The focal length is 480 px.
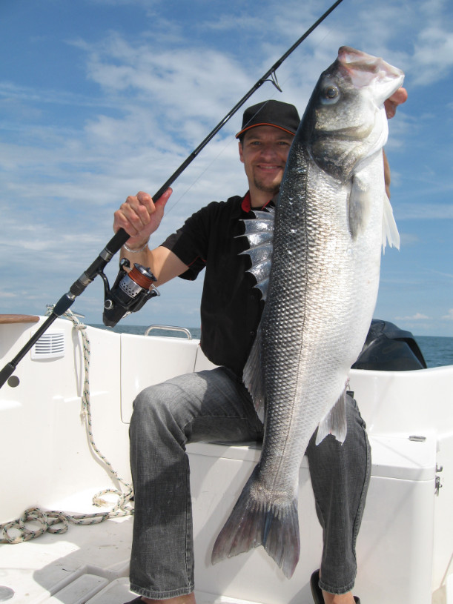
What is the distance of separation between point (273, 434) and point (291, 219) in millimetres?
868

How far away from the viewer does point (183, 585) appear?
206 cm

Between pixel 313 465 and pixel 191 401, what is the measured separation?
0.65 m

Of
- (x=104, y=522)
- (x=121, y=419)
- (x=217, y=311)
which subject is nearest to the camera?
(x=217, y=311)

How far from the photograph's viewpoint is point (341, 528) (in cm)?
204

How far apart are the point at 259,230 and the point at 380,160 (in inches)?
22.7

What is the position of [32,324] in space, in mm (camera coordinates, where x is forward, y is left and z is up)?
(3342, 1360, -156)

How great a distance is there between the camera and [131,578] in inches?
81.3

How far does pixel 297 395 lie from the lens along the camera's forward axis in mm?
1874

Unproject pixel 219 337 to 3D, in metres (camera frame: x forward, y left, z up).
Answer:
(2.74, 0.04, -0.20)

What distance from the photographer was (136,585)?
6.69 feet

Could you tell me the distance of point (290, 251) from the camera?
6.26 feet

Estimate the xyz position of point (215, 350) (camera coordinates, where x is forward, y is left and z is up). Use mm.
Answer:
(2750, 64, -283)

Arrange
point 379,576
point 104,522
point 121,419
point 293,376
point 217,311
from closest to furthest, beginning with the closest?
point 293,376
point 379,576
point 217,311
point 104,522
point 121,419

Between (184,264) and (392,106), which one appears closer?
(392,106)

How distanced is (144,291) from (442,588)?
2.38 metres

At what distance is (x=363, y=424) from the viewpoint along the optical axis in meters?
2.29

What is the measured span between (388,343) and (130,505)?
2.26 m

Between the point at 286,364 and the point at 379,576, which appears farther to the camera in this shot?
the point at 379,576

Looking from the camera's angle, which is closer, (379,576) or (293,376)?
(293,376)

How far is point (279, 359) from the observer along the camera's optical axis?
1911mm

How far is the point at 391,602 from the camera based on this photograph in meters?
2.22

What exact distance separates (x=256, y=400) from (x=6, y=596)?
1690mm
